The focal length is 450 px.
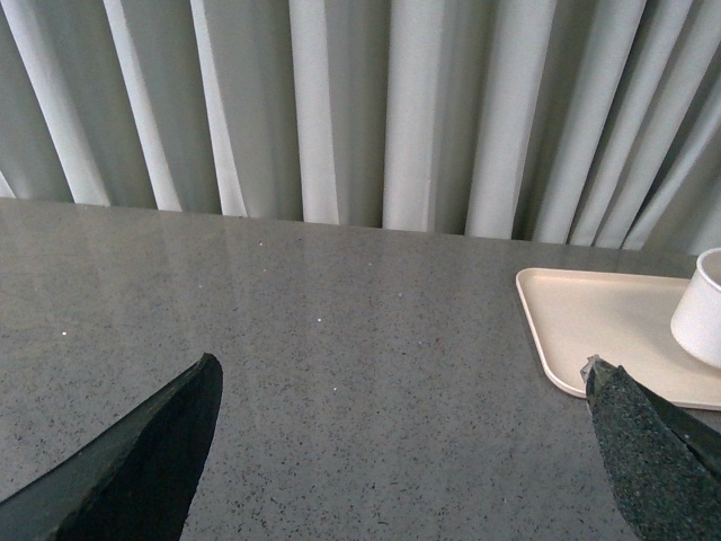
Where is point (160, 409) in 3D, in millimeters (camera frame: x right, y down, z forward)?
(-35, 23, 78)

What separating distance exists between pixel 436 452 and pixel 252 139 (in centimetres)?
51.0

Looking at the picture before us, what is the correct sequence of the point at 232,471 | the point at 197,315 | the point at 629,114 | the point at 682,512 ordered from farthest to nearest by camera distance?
the point at 629,114 > the point at 197,315 > the point at 232,471 > the point at 682,512

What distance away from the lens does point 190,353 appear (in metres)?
0.45

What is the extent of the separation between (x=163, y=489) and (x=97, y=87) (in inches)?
30.32

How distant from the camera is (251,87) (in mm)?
624

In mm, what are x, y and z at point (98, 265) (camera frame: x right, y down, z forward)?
(-350, -16, 598)

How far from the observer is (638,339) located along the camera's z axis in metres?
0.48

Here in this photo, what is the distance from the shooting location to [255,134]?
2.177 feet

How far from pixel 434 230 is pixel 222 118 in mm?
354

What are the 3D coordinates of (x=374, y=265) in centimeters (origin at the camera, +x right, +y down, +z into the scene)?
(2.0, -1.6, 60.8)

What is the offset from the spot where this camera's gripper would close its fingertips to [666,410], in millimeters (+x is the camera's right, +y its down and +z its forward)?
(47, 3, -21)

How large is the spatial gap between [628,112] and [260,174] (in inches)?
20.21

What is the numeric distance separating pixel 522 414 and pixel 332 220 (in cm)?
42.8

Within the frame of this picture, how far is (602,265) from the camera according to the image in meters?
0.62

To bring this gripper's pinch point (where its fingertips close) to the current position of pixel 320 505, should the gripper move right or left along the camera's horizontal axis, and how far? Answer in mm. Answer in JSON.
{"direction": "left", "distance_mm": 37}

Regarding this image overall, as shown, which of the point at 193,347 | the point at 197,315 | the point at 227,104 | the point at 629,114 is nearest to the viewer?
the point at 193,347

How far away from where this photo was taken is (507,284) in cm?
57.4

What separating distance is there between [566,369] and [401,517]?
0.23 meters

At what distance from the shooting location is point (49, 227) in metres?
0.69

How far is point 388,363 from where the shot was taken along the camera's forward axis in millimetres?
444

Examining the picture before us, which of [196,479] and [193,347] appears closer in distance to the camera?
[196,479]

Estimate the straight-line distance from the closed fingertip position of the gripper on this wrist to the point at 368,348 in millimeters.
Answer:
365

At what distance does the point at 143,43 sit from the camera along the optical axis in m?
0.59

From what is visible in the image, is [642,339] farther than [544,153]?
No

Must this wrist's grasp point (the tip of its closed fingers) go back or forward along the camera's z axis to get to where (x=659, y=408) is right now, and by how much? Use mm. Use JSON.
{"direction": "back", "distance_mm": 21}

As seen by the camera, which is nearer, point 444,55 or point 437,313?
point 437,313
